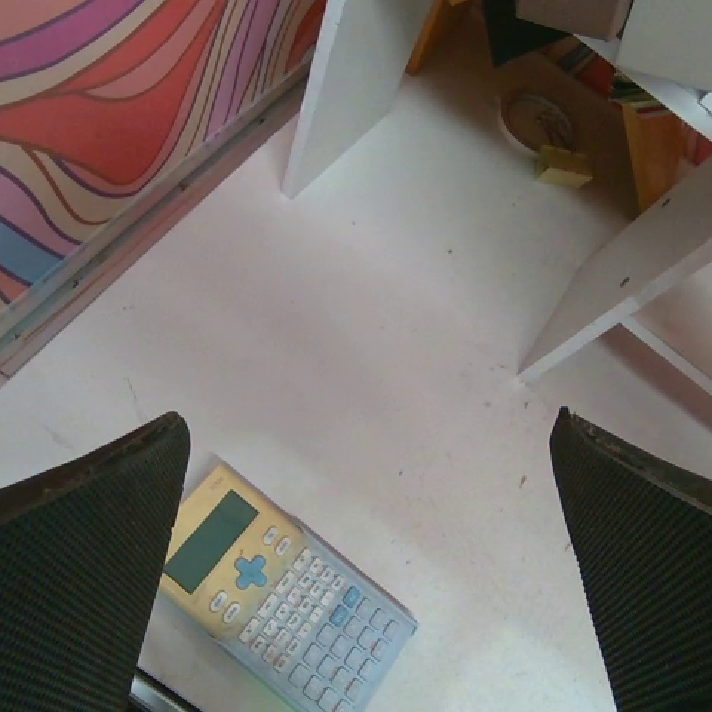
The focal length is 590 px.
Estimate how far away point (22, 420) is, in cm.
35.2
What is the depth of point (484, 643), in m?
0.382
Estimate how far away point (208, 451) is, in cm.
37.8
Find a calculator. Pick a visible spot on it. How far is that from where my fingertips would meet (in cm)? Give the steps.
Where the fingertips would meet: at (368, 425), depth ≈ 14.9 cm
Calculator: at (272, 592), depth ≈ 34.1 cm
Ahead = object depth − fingertip depth = 34.1 − 14.9 = 19.2 cm
Right of the fingertips ≈ -5.9 cm
Down from the fingertips ≈ 12.2 cm
Straight-line distance = √(ahead² + right² + down²) = √(19.2² + (-5.9)² + 12.2²) = 23.5 cm
